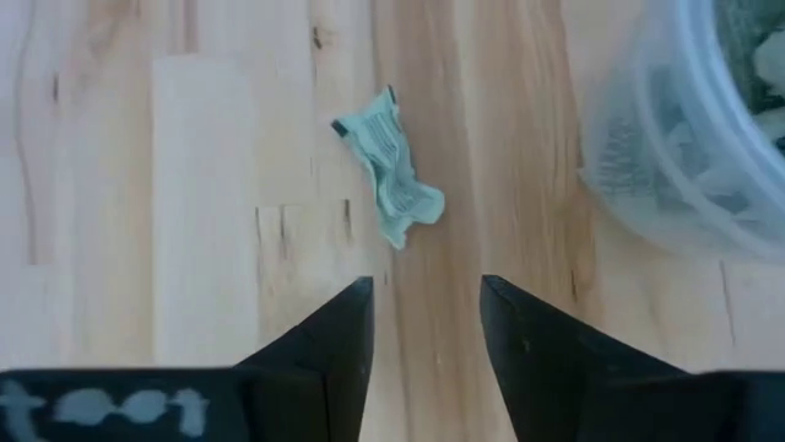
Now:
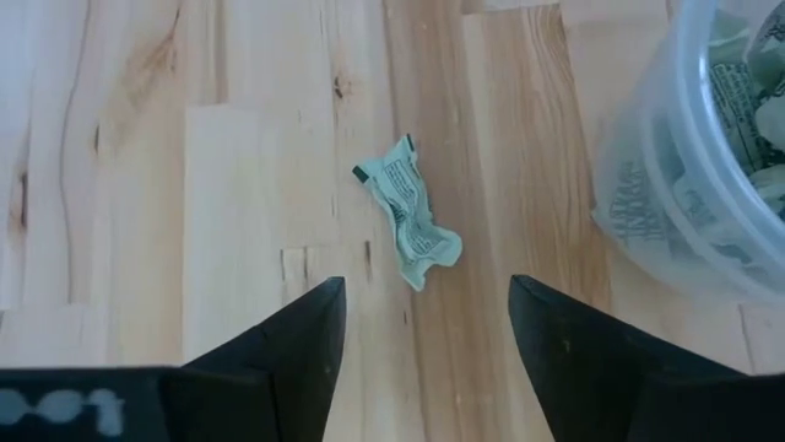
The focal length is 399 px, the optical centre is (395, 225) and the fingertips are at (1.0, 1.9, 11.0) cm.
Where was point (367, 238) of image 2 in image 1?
[346, 196]
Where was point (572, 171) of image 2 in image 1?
[560, 126]
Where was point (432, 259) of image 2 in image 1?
[413, 217]
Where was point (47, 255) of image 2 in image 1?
[3, 214]
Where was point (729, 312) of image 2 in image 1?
[711, 270]
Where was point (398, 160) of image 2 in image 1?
[379, 113]
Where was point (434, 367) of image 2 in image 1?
[415, 328]
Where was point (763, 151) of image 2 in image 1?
[758, 98]
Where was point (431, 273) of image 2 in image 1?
[412, 231]
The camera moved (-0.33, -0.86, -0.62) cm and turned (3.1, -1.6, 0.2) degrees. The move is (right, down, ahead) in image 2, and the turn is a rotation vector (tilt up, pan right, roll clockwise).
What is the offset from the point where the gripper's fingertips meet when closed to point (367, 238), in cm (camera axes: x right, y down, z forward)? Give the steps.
Same point in image 1: (346, 196)
Lens distortion: small
Without the rotation = (346, 196) rotated by (-3.1, 1.6, -0.2) degrees = (357, 218)
Shift in y = 218 - 238 = -20 px
Pixels from centre = 218 - 225 = -7 px
Depth = (focal length · move down - pixels from centre · move ahead) / shift = (399 · (-0.86) - (-7) · (-0.62)) / (-20) = (-343.14 - 4.34) / (-20) = -347.48 / (-20) = 17.4 cm
Right of the camera = (x - centre x) · depth / focal length = (367 - 395) · 17.4 / 399 = -1.2 cm
Down from the camera = (y - centre y) · depth / focal length = (238 - 225) · 17.4 / 399 = 0.6 cm
Offset = (right, down, depth) - fingertips = (-1.2, 0.6, 17.4) - (1.0, 1.9, 11.0) = (-2.2, -1.3, 6.4) cm
Is that point where the fingertips would close? no
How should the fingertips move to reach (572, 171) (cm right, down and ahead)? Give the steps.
Same point in image 1: (560, 126)
Lens distortion: small
Without the rotation = (560, 126) rotated by (-3.1, 1.6, -0.2) degrees = (571, 147)
Shift in y = 147 - 171 = -24 px
Pixels from centre = 147 - 225 = -78 px
Depth = (focal length · move down - pixels from centre · move ahead) / shift = (399 · (-0.86) - (-78) · (-0.62)) / (-24) = (-343.14 - 48.36) / (-24) = -391.5 / (-24) = 16.3 cm
Right of the camera = (x - centre x) · depth / focal length = (572 - 395) · 16.3 / 399 = 7.2 cm
Down from the camera = (y - centre y) · depth / focal length = (171 - 225) · 16.3 / 399 = -2.2 cm
Offset = (right, down, depth) - fingertips = (7.2, -2.2, 16.3) - (1.0, 1.9, 11.0) = (6.2, -4.1, 5.3) cm
Is that point where the fingertips would close? no
